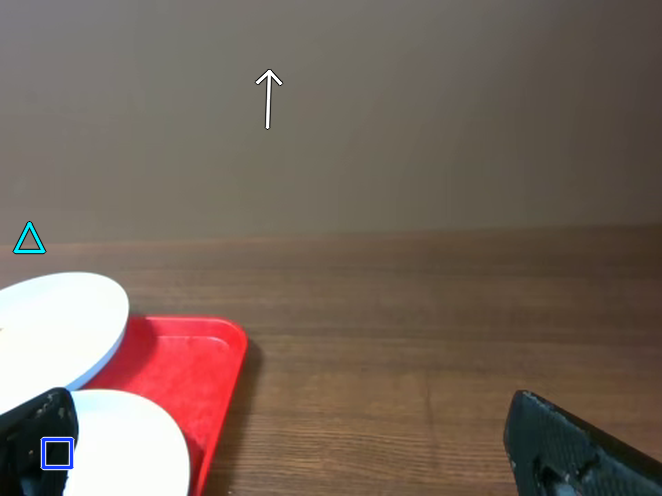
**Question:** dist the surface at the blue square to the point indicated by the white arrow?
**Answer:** about 51.5 cm

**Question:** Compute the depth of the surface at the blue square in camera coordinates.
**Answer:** about 8.3 cm

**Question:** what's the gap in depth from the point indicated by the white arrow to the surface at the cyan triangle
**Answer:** about 10.7 cm

